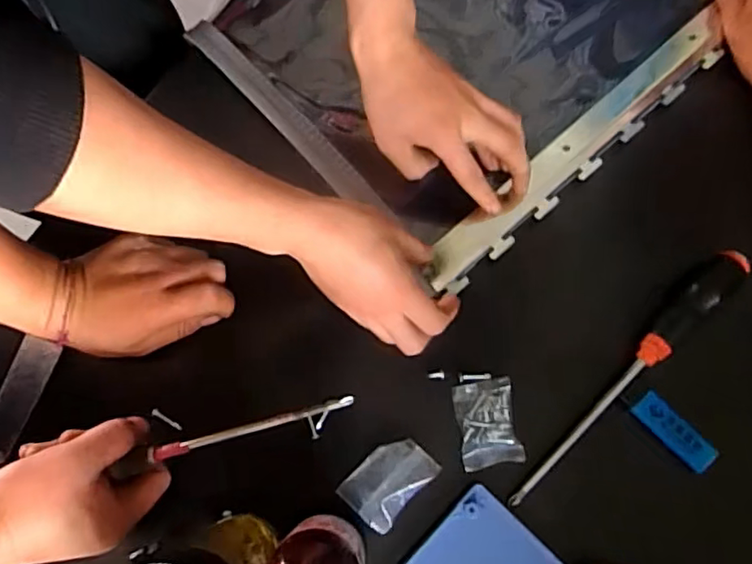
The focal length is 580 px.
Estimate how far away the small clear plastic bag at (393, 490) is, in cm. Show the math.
Edge pixels: (356, 514), (423, 448)
Real span parallel to the image plane ≈ 6.8 cm
Span in the image = √((423 − 356)² + (514 − 448)²) = 94 px
Depth = focal length × real span / span in the image = 580 × 6.8 / 94 = 42.0 cm
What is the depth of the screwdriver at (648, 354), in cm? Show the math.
Edge pixels: (749, 259), (508, 501)
Real span parallel to the image plane ≈ 25.0 cm
Span in the image = √((749 − 508)² + (501 − 259)²) = 342 px
Depth = focal length × real span / span in the image = 580 × 25.0 / 342 = 42.4 cm
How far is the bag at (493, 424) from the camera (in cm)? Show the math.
Edge pixels: (476, 380), (493, 466)
Real span parallel to the image plane ≈ 6.5 cm
Span in the image = √((493 − 476)² + (466 − 380)²) = 88 px
Depth = focal length × real span / span in the image = 580 × 6.5 / 88 = 42.8 cm
